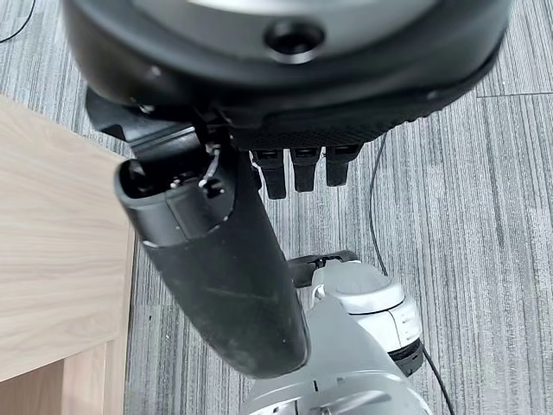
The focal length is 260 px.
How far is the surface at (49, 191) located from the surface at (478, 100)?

88.7 cm

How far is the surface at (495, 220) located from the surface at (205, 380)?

72.5 cm

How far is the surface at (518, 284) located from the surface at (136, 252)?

86.0 cm

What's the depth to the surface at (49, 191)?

46.1 cm

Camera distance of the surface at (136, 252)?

66.8 cm

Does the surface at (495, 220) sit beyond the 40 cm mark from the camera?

yes

